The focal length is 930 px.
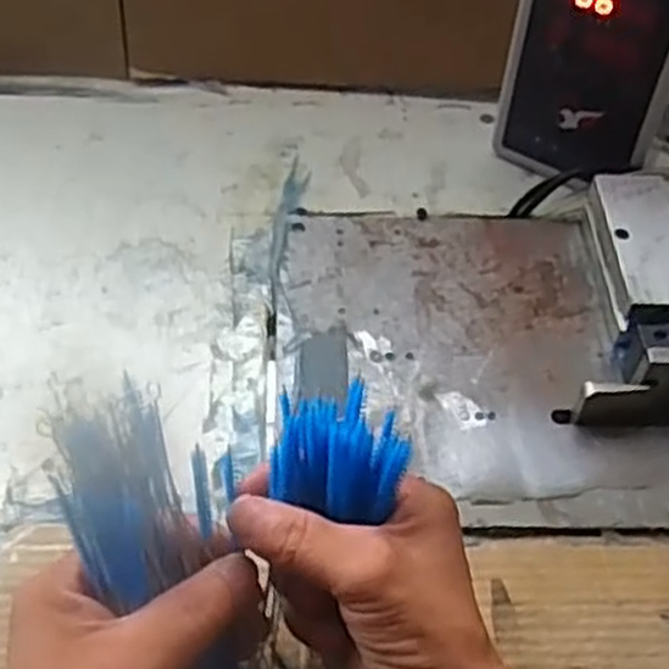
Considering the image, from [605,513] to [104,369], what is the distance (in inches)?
11.42

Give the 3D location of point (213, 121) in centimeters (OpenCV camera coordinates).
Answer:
(-8.9, -15.8, 68.8)

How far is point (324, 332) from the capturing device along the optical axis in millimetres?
551

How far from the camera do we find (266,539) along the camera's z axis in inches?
14.51

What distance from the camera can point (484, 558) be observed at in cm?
47.0

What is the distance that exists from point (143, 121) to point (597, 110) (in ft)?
1.065

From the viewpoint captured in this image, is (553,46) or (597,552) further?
(553,46)

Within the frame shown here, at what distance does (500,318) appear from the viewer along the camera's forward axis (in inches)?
22.24

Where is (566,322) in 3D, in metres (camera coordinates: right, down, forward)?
(0.142, -0.008, 0.566)

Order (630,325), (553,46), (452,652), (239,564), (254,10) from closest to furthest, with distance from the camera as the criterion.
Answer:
(452,652) → (239,564) → (630,325) → (553,46) → (254,10)

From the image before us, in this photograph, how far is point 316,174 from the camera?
656 mm

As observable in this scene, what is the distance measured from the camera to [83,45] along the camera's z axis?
711 millimetres

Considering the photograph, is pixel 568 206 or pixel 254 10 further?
pixel 254 10

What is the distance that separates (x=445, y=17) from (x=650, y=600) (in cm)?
45.9

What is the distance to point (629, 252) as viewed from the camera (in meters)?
0.547

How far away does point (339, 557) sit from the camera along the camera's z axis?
0.356 meters

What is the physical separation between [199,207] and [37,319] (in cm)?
13.4

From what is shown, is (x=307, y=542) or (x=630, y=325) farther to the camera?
(x=630, y=325)

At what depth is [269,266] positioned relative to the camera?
60.0 centimetres

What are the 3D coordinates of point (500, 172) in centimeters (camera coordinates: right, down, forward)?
(12.0, -11.7, 66.7)

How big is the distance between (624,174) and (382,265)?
0.553ft

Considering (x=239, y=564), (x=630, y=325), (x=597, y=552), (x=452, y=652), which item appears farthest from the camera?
(x=630, y=325)

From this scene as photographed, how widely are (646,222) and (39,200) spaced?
1.303 feet
